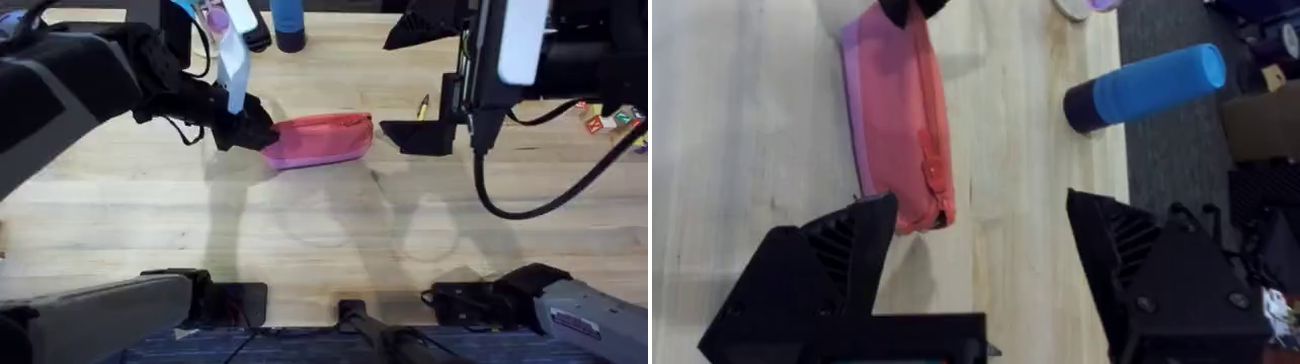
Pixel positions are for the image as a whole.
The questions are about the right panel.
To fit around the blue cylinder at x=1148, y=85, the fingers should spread 6.9 centimetres.
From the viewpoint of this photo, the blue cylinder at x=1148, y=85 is 45.4 centimetres away.
